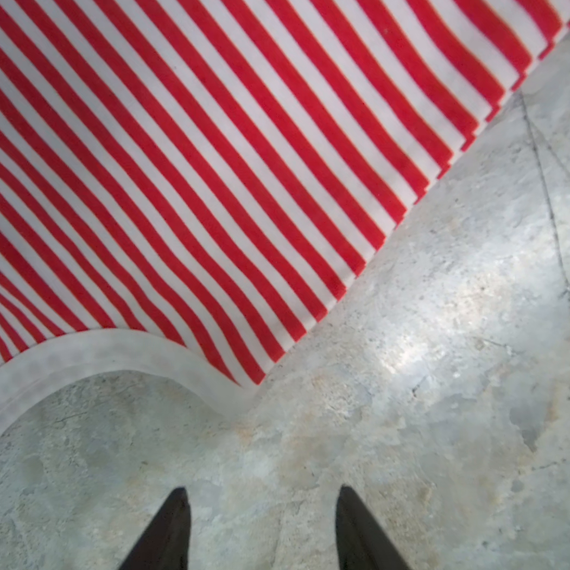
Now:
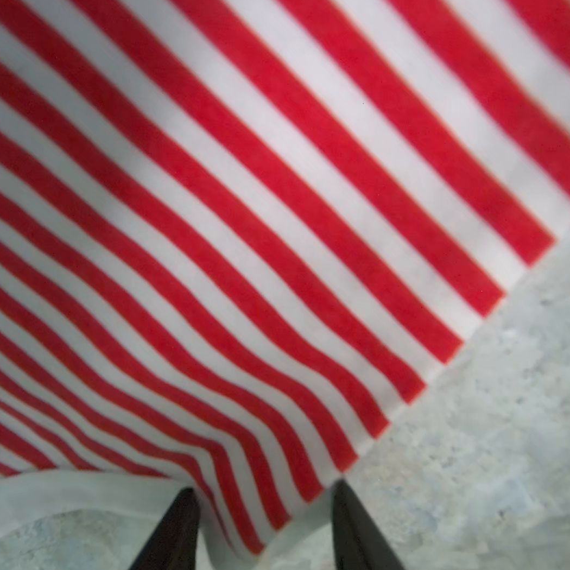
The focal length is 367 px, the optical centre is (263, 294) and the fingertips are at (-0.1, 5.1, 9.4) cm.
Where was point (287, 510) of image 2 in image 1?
[261, 368]
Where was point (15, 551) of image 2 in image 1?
[51, 419]
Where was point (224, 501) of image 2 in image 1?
[213, 362]
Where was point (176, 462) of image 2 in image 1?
[188, 329]
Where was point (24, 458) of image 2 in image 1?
[94, 318]
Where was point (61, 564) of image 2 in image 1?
[85, 434]
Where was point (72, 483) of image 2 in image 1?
[127, 340]
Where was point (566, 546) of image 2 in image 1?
[456, 423]
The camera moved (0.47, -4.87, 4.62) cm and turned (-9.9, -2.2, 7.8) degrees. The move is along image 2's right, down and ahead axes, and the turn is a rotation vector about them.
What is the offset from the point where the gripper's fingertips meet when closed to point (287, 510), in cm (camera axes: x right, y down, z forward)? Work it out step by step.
In image 1: (261, 368)
Lens distortion: small
Without the rotation = (261, 368) rotated by (9.9, 2.2, -7.8) degrees = (281, 302)
Shift in y = 302 − 510 = -208 px
Pixels from centre = 302 − 294 = 8 px
Depth = (focal length × move down − pixels from centre × move ahead) ÷ shift = (367 × (-4.87) − 8 × 4.62) ÷ (-208) = (-1787.29 − 36.96) ÷ (-208) = -1824.25 ÷ (-208) = 8.8 cm
Right of the camera ≈ 0.6 cm
Down from the camera ≈ 4.9 cm
Offset = (right, down, depth) − fingertips = (0.6, 4.9, 8.8) − (-0.1, 5.1, 9.4) = (0.7, -0.2, -0.6) cm
Between the fingers? yes
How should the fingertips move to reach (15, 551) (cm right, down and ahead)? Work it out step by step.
In image 1: (51, 419)
Lens distortion: small
Without the rotation = (51, 419) rotated by (9.9, 2.2, -7.8) degrees = (92, 374)
Shift in y = 374 − 551 = -177 px
Pixels from centre = 374 − 294 = 80 px
Depth = (focal length × move down − pixels from centre × move ahead) ÷ shift = (367 × (-4.87) − 80 × 4.62) ÷ (-177) = (-1787.29 − 369.6) ÷ (-177) = -2156.89 ÷ (-177) = 12.2 cm
Right of the camera ≈ -8.3 cm
Down from the camera ≈ 8.0 cm
Offset = (right, down, depth) − fingertips = (-8.3, 8.0, 12.2) − (-0.1, 5.1, 9.4) = (-8.2, 2.9, 2.8) cm
Between the fingers? no
